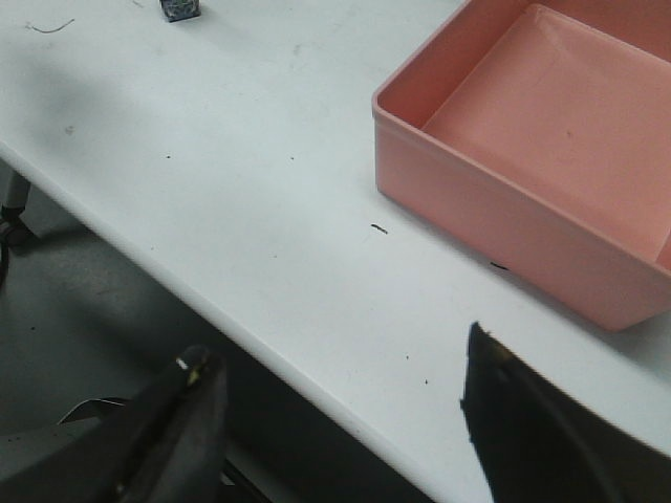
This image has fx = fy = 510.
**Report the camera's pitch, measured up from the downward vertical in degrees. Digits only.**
27

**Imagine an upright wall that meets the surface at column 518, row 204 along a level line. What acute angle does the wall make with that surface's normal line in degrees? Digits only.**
86

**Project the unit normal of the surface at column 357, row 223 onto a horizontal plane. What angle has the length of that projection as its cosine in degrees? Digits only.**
90

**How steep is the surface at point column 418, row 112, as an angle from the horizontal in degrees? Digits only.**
87

